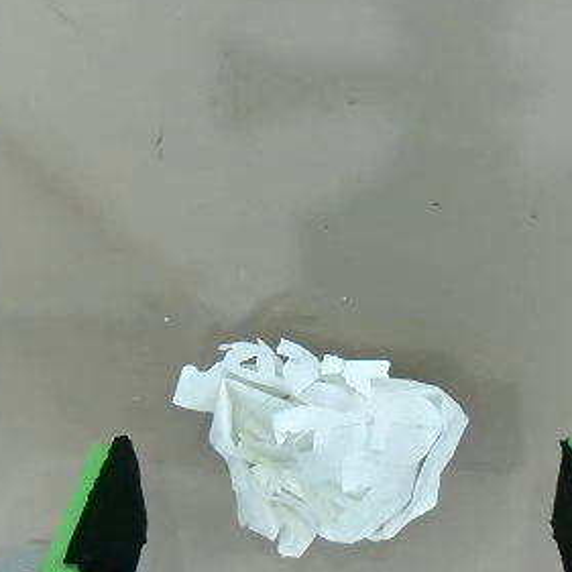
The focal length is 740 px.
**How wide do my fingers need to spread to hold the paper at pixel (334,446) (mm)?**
47

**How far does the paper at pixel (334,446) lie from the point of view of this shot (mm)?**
129

